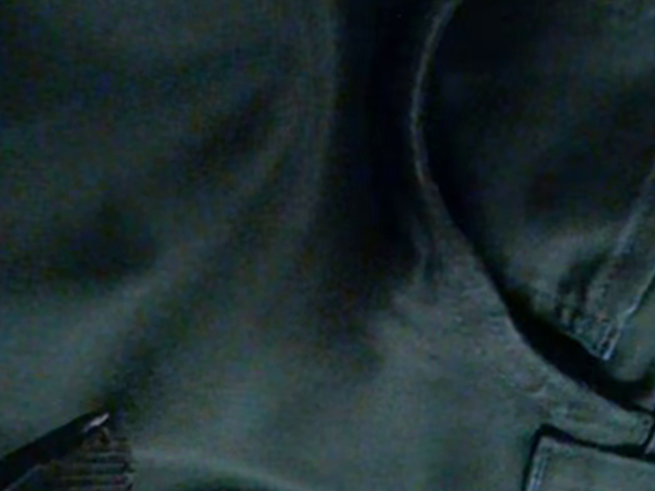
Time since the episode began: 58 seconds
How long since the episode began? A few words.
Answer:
58 seconds
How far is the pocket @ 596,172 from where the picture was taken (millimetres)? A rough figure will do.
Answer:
119 millimeters
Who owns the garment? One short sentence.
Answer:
I can't tell who owns it from the photo.
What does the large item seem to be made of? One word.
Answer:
Fabric
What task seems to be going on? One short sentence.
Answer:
A gripper seems to be handling or approaching a garment.
